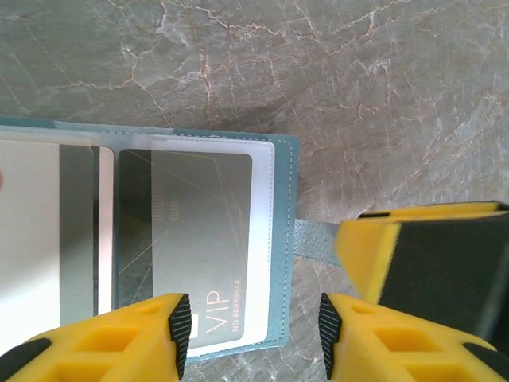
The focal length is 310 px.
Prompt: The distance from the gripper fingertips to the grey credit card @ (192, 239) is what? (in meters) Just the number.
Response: 0.05

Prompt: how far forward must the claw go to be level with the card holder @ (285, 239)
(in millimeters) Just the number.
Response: 56

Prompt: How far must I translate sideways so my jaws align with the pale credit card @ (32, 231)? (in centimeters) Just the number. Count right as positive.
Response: -8

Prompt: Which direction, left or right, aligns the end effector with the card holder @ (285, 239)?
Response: right

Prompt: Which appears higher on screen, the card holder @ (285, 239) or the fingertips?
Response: the card holder @ (285, 239)

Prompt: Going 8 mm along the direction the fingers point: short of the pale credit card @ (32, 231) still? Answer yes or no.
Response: yes

